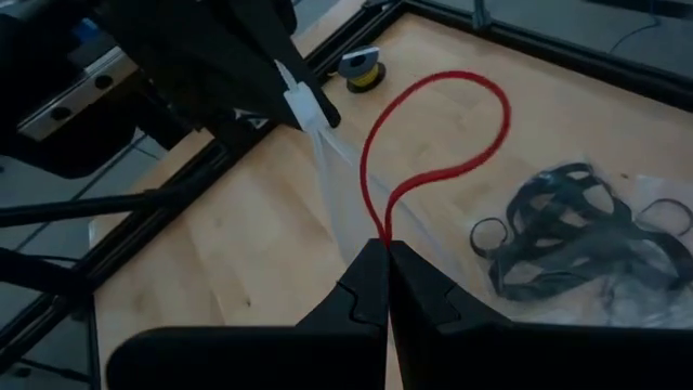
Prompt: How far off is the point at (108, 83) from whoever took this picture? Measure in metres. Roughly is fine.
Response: 0.14

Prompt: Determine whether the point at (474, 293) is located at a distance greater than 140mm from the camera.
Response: Yes

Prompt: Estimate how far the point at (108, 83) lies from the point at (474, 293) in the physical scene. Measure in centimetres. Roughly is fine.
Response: 32

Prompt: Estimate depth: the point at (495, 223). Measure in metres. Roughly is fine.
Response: 0.36

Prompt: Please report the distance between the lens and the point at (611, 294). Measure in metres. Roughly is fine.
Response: 0.28

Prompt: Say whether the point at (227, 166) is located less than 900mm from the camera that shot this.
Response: Yes

